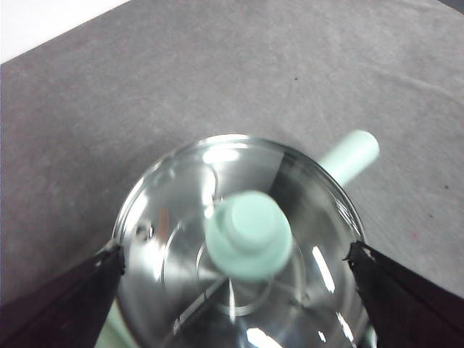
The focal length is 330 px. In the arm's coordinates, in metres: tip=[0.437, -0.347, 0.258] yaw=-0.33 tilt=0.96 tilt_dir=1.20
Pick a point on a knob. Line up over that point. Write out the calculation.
Knob: pixel (249, 233)
Going straight down, the gripper lands at: (230, 317)
Gap right in the picture ≈ 0.006 m
Gap up in the picture ≈ 0.023 m
Picture right, in the arm's axes = (cos(yaw), sin(yaw)) = (cos(-0.33), sin(-0.33)) = (0.946, -0.324)
Picture up, in the arm's axes = (-sin(yaw), cos(yaw)) = (0.324, 0.946)
Move = gap right × picture right + gap up × picture up = 0.006 × (0.946, -0.324) + 0.023 × (0.324, 0.946) = (0.013, 0.020) m
Target = tip + move = (0.437, -0.347) + (0.013, 0.020) = (0.450, -0.327) m
Length of the move = √(0.013² + 0.020²) = 0.024 m
Lined up already (within 0.02 m)? 0.024 ≥ 0.02, so no
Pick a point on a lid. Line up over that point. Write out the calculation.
Lid: pixel (173, 218)
Going straight down, the gripper lands at: (230, 317)
Gap right in the picture ≈ -0.041 m
Gap up in the picture ≈ 0.057 m
Picture right, in the arm's axes = (cos(yaw), sin(yaw)) = (cos(-0.33), sin(-0.33)) = (0.946, -0.324)
Picture up, in the arm's axes = (-sin(yaw), cos(yaw)) = (0.324, 0.946)
Move = gap right × picture right + gap up × picture up = -0.041 × (0.946, -0.324) + 0.057 × (0.324, 0.946) = (-0.020, 0.067) m
Target = tip + move = (0.437, -0.347) + (-0.020, 0.067) = (0.417, -0.280) m
Length of the move = √((-0.020)² + 0.067²) = 0.070 m
Lined up already (within 0.02 m)? 0.070 ≥ 0.02, so no
